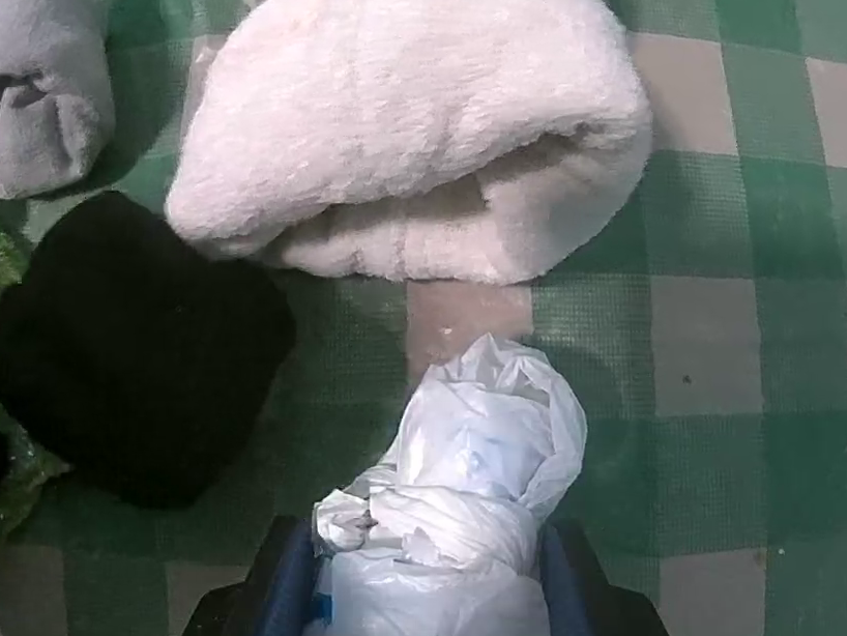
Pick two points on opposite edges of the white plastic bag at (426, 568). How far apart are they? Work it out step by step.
Real size ~ 3.7 cm
Edge pixels: (330, 551), (540, 589)
Size in pixels = sqrt((540 - 330)**2 + (589 - 551)**2) = 213 px
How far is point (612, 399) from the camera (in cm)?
14.6
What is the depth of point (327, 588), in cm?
10.4
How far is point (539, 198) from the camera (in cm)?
10.0
